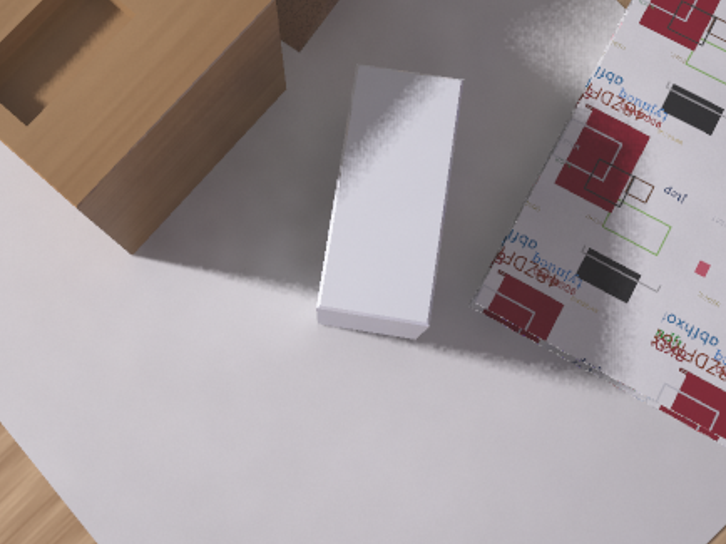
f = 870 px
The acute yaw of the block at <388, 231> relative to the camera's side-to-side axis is 81 deg.
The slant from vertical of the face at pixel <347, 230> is 90 deg.
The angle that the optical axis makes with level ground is 80 deg.
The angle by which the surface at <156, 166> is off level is 90 deg.
